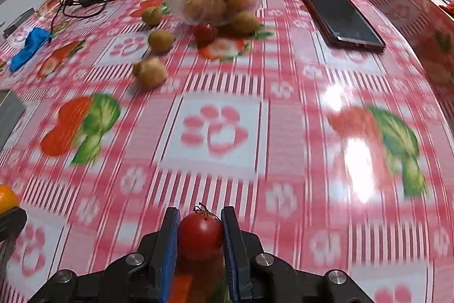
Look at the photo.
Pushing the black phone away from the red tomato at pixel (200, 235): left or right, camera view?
right
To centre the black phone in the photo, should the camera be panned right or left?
right
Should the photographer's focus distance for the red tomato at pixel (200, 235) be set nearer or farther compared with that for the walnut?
nearer
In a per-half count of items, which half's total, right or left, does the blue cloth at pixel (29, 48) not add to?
right
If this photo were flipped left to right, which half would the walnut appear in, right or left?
right
